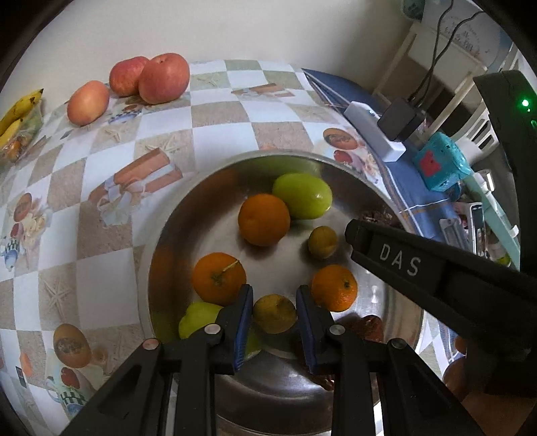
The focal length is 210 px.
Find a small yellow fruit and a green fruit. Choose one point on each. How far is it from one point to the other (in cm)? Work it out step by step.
Small yellow fruit: at (323, 238), depth ≈ 15.4 cm
Green fruit: at (306, 196), depth ≈ 15.6 cm
Gap across the image ≈ 3.5 cm
Depth gap = 15.6 - 15.4 = 0.2 cm
Straight-line distance = sqrt(gap across the image^2 + depth gap^2) = sqrt(3.5^2 + 0.2^2) = 3.5 cm
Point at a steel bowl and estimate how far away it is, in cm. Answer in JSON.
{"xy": [273, 397], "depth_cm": 11.7}
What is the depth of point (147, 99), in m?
0.191
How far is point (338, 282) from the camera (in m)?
0.136
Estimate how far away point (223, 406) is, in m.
0.094
